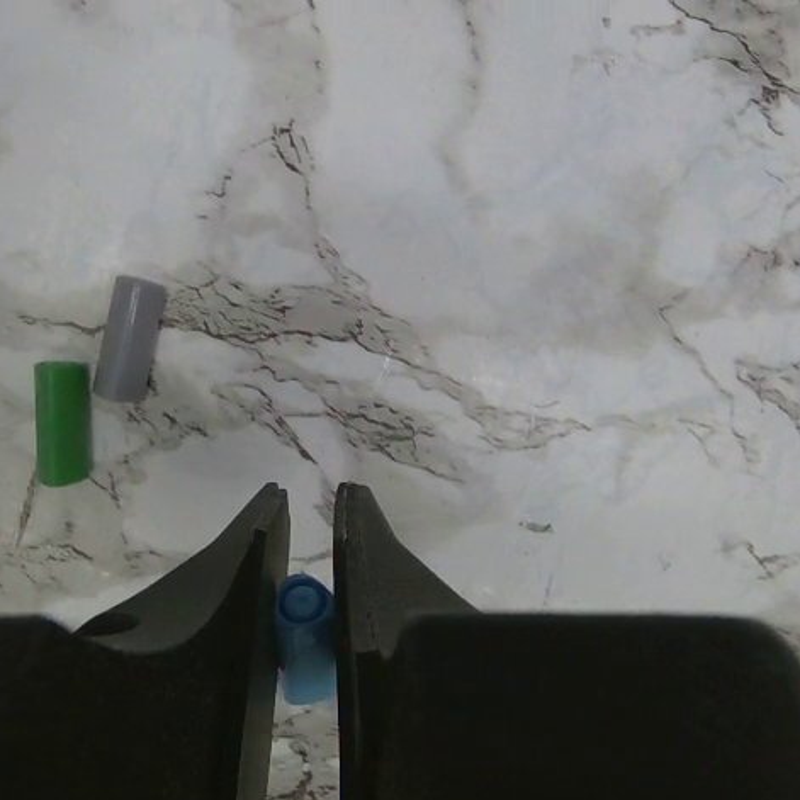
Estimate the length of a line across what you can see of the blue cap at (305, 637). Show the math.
Actual size: about 2.4 cm
Endpoints: (302, 573), (309, 703)
Size in the image = sqrt((309 - 302)^2 + (703 - 573)^2) = 130 px
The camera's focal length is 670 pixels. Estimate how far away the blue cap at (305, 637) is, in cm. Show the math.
Depth = focal length * actual size / size in the image = 670 * 2.4 / 130 = 12.4 cm
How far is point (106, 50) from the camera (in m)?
0.158
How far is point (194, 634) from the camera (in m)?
0.068
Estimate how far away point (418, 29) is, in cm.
16.8
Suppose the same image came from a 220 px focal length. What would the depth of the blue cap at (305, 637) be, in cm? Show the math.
Depth = focal length * actual size / size in the image = 220 * 2.4 / 130 = 4.1 cm
